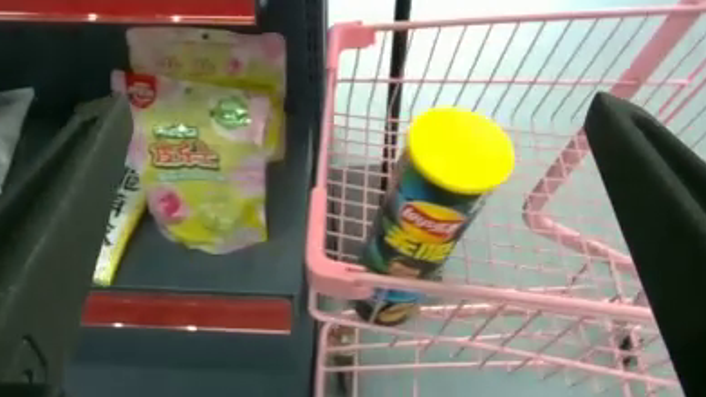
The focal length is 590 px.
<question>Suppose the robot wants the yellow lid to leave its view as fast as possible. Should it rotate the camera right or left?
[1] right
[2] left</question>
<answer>[2] left</answer>
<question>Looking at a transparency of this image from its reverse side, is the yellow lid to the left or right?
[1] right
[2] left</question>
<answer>[2] left</answer>
